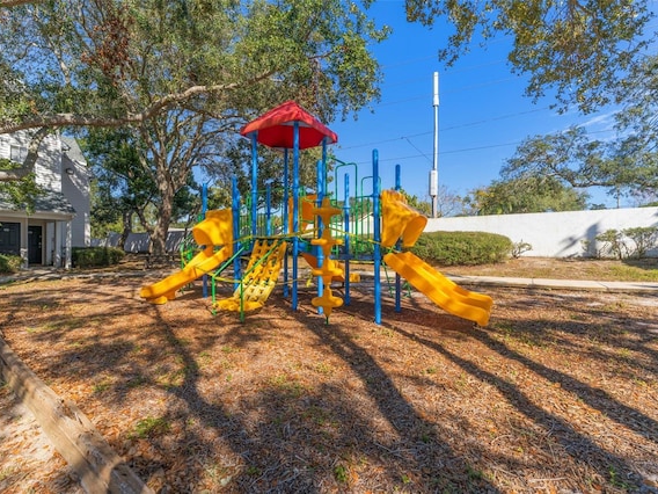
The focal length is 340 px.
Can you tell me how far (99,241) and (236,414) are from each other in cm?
3666

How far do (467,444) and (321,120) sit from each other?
34.0ft

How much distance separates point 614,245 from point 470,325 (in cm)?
1215

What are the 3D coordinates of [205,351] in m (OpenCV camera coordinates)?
(-1.55, 1.31, 4.18)

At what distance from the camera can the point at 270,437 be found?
239 centimetres

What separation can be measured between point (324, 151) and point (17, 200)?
10.4 m

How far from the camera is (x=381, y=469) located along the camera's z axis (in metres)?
2.10

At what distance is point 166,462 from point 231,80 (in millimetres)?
10922

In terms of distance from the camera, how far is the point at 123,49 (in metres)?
8.02

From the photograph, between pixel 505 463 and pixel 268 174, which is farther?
pixel 268 174

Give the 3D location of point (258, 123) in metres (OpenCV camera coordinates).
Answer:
(-1.33, -2.32, 6.32)

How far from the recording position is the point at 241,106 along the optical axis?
12292 mm

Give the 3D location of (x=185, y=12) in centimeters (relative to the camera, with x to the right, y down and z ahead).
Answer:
(-394, -643, 911)

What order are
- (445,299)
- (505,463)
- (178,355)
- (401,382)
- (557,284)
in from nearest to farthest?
(505,463), (401,382), (178,355), (445,299), (557,284)

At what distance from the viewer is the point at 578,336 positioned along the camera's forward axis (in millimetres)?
4970

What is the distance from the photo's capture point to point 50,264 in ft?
53.4

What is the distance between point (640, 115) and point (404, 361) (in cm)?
2013

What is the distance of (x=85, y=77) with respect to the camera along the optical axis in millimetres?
8601

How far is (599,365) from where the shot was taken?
3889 mm

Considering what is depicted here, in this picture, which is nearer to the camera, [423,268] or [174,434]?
[174,434]

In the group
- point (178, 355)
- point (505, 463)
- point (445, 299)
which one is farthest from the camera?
point (445, 299)

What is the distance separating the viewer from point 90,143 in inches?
737

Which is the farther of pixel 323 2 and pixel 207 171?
pixel 207 171
